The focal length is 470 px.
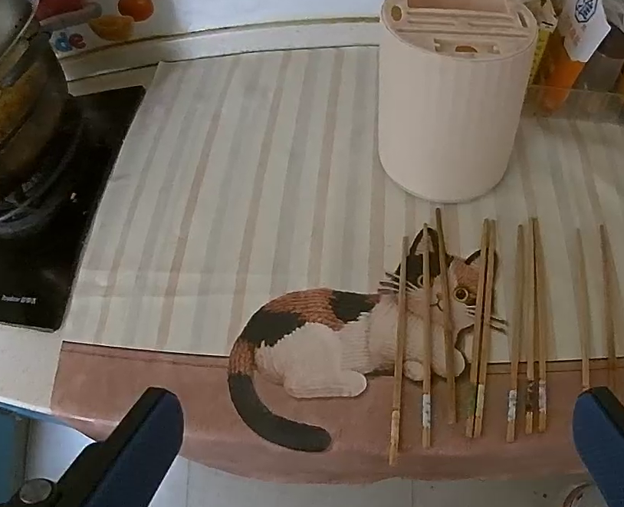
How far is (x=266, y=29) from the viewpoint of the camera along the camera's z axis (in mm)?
654

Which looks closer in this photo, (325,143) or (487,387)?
(487,387)

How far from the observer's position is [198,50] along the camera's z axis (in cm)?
69.2

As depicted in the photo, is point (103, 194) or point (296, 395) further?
point (103, 194)

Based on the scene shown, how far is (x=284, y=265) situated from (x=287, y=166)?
0.14 m

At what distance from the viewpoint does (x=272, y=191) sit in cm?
55.1

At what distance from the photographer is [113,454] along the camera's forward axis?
88 mm

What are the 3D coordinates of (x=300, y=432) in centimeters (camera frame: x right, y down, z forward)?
(-1.4, 16.6, 41.5)

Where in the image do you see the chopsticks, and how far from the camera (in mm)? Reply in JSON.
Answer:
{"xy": [487, 294], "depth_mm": 449}

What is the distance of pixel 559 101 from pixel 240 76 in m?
0.45

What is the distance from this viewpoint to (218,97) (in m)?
0.65

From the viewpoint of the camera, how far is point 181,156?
601mm

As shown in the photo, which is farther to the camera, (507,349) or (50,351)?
(50,351)

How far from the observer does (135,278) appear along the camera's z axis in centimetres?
52.1

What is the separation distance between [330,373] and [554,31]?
0.49 meters

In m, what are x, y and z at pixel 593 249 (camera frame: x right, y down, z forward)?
(0.311, -0.004, 0.456)

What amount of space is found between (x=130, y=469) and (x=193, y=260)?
0.44 m

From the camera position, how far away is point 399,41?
1.182ft
